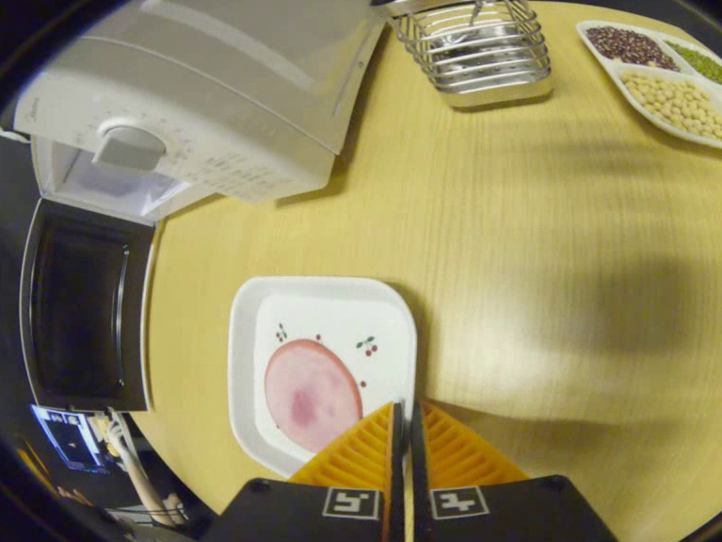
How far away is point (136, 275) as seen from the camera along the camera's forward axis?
387 mm

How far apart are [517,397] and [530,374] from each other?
1.4cm

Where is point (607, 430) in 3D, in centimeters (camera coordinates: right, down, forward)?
(11.2, 8.3, 8.6)

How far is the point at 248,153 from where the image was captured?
0.454 ft

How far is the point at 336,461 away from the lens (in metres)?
0.087

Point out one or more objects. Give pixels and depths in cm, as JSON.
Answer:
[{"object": "plate", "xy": [378, 315], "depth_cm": 15.7}]

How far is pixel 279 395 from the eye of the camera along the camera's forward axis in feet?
0.597

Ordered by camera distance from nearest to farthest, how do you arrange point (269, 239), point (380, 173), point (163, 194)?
point (380, 173) → point (269, 239) → point (163, 194)

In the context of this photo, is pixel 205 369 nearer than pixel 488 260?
No

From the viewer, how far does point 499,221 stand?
140 mm

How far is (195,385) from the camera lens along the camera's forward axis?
276 millimetres

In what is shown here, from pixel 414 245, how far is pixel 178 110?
145 mm

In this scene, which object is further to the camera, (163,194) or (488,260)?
(163,194)

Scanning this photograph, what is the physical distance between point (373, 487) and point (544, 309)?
11.0cm

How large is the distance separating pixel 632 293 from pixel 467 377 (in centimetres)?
9.3

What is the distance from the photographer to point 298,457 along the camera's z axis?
16.8 cm

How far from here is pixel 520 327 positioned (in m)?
0.124

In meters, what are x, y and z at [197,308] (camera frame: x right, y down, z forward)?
(-0.176, 0.042, 0.289)
